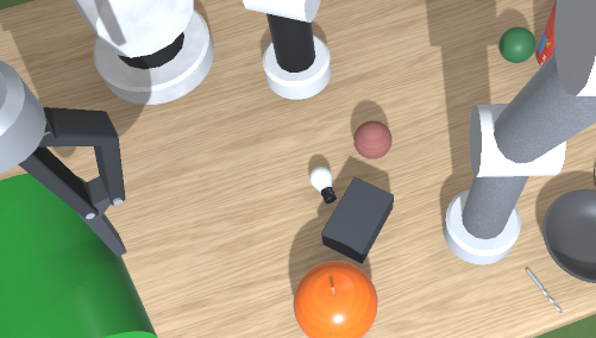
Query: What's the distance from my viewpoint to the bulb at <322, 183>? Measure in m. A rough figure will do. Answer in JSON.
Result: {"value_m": 0.69}
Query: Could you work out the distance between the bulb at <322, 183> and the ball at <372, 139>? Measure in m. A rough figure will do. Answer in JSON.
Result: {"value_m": 0.07}
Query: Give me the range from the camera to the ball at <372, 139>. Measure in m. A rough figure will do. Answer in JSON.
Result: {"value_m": 0.69}
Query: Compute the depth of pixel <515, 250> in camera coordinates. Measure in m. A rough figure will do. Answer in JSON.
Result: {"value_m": 0.66}
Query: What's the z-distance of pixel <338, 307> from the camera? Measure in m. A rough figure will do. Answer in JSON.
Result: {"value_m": 0.58}
